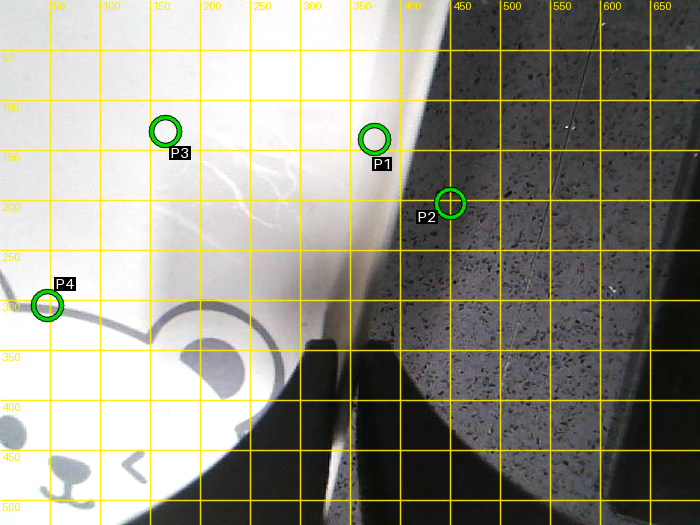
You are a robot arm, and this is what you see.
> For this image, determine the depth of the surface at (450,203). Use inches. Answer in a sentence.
The surface at (450,203) sits about 10.2in away.
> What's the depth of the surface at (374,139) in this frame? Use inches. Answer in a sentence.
I'd estimate 5.3in.
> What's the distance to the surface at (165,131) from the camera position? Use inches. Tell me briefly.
Roughly 5.3in from the viewpoint.
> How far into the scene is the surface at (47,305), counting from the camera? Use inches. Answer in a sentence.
It's roughly 5.8in from the lens.
